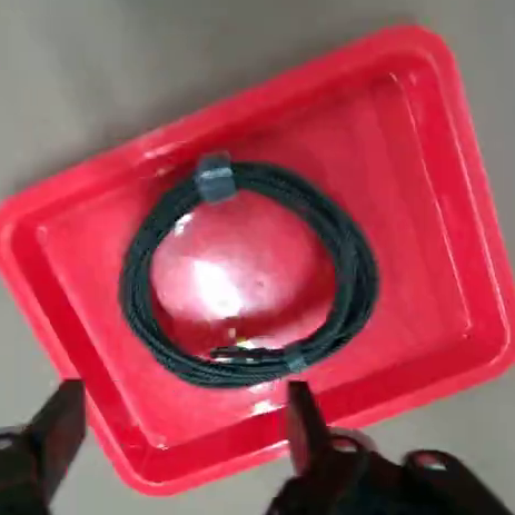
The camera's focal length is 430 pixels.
alignment offset from the gripper's centerline to the square bright red plastic tray at (x=410, y=204):
Right: 0.154 meters; up: 0.067 meters.
the square bright red plastic tray at (x=410, y=204) depth along approach from the jaw tips:
0.178 meters.
